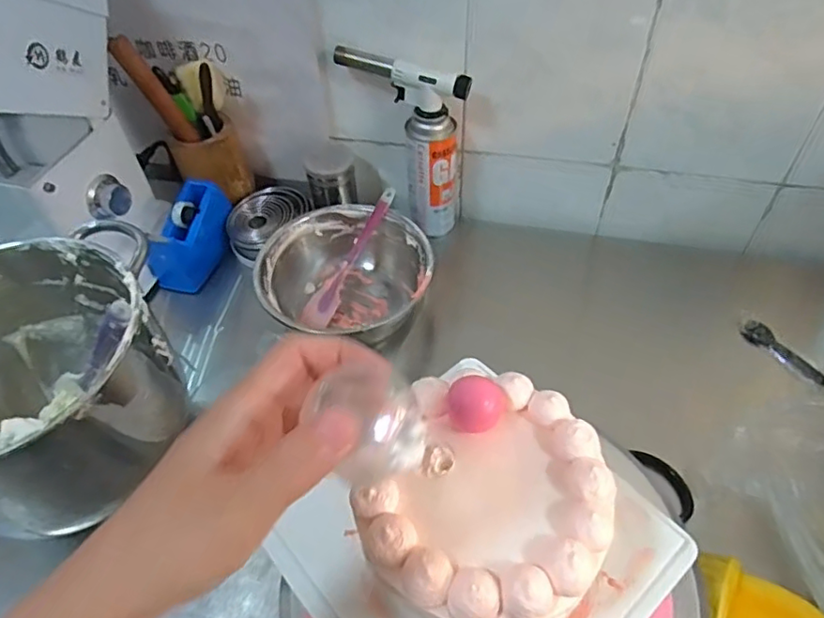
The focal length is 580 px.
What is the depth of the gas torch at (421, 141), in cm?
78.3
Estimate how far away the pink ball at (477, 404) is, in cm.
36.9
